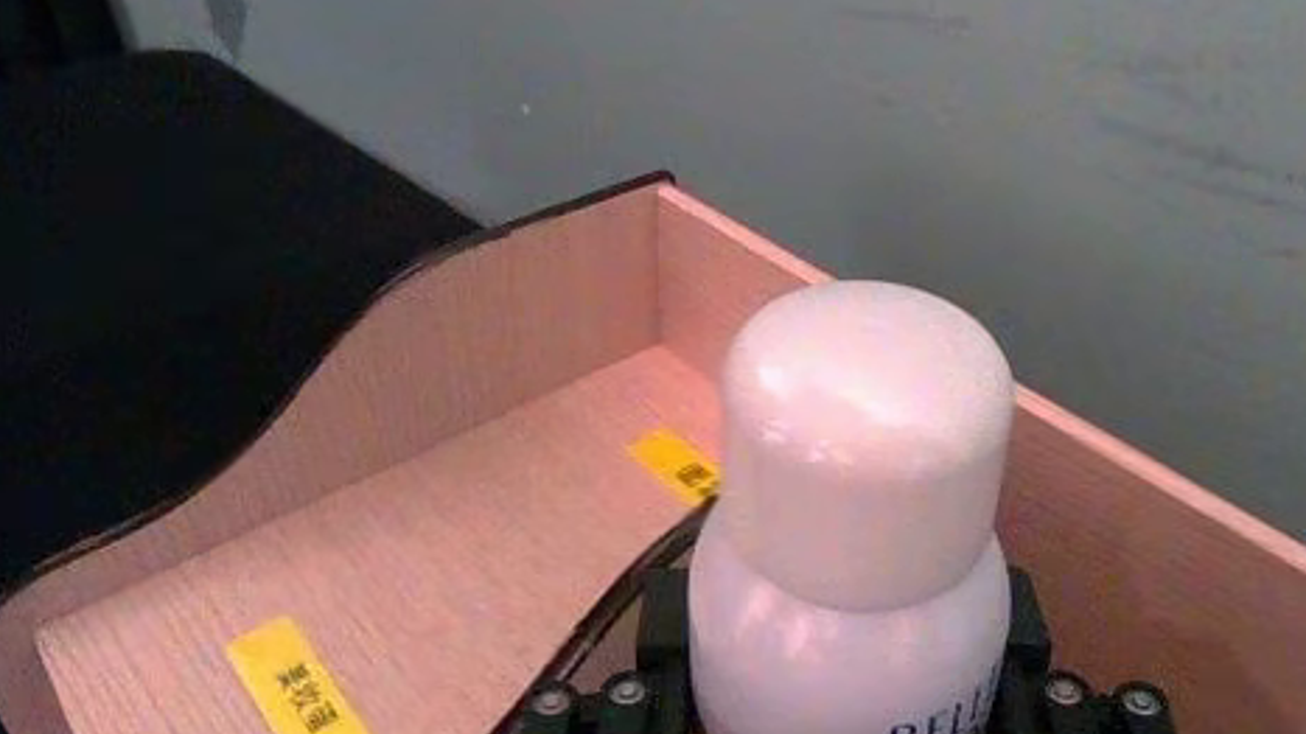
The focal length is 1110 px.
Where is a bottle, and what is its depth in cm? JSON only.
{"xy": [844, 584], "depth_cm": 12.3}
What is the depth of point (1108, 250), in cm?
31.4
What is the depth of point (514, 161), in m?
0.530
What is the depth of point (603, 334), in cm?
32.2
